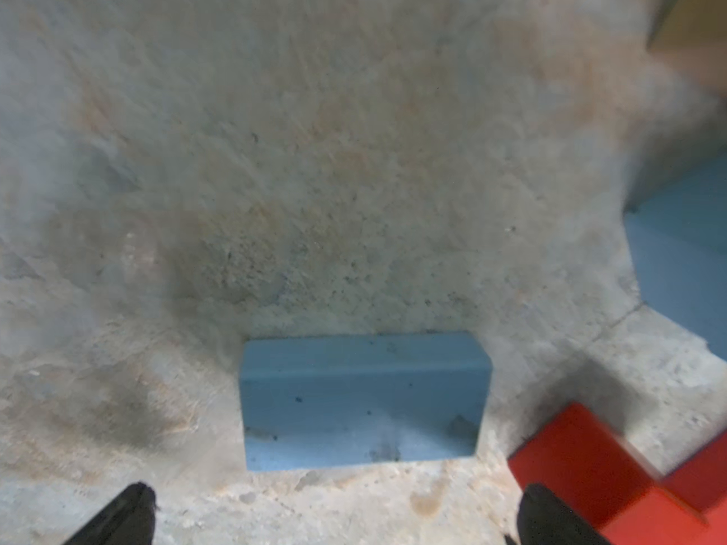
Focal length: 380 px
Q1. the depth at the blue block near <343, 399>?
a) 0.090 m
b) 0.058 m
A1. a

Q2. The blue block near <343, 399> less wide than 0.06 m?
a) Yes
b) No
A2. a

